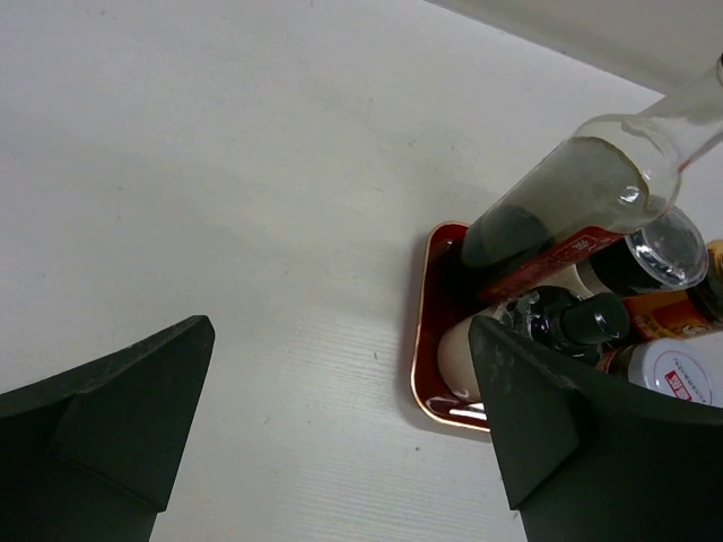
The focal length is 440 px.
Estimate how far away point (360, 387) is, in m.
0.326
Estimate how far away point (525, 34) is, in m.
0.543
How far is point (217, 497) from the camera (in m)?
0.277
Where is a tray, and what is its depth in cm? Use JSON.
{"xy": [443, 309], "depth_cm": 35.8}
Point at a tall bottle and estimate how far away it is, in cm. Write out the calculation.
Location: (608, 181)
Endpoints: (572, 136), (626, 234)
Apparent size = √((626 − 572)² + (234 − 136)²) = 112 px
True size ≈ 6.0 cm
Depth = focal length × true size / apparent size = 440 × 6.0 / 112 = 23.6 cm
